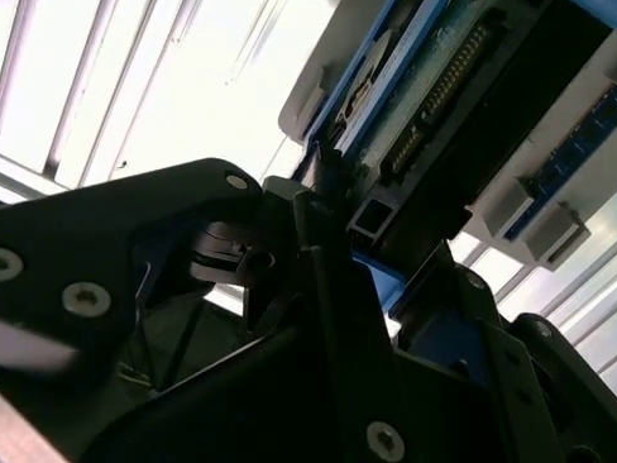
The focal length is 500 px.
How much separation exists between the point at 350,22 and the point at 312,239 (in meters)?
0.209

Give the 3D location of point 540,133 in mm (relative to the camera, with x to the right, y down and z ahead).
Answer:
(140, -59, 295)

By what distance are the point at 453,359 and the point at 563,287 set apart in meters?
0.305

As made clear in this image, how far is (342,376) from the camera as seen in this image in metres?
0.071

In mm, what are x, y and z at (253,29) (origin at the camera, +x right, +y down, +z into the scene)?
(-31, -115, 287)

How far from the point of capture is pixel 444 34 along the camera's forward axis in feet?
0.404

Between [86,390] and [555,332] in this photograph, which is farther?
[555,332]

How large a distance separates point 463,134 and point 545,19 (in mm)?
28

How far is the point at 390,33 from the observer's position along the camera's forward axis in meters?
0.181

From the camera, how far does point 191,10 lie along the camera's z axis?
285 mm

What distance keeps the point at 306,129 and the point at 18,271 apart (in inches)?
9.52

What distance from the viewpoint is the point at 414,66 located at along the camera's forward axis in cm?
13.7

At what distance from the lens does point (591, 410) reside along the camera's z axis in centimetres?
9.7

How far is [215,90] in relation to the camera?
30.8 cm

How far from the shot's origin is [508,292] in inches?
14.54

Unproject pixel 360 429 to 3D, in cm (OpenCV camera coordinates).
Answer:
(0.7, 2.6, 6.5)

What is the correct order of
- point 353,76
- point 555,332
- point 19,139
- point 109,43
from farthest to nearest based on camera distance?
point 19,139 > point 109,43 > point 353,76 > point 555,332

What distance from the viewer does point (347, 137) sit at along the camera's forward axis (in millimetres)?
162

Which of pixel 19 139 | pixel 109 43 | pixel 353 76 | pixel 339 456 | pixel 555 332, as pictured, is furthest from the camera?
pixel 19 139

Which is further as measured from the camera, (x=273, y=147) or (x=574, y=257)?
(x=574, y=257)

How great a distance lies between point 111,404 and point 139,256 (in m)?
0.029

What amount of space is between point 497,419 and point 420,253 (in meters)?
0.056
